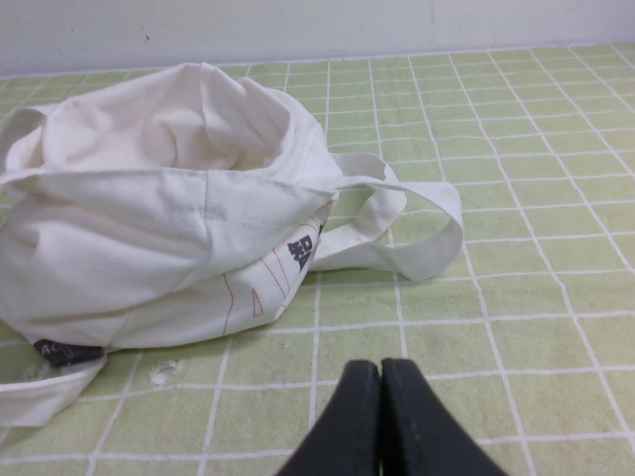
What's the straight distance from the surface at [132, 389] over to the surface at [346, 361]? 11.6 centimetres
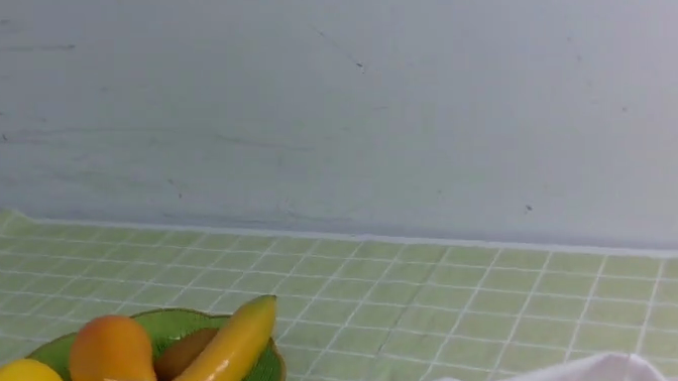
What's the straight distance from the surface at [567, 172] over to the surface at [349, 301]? 23.3 centimetres
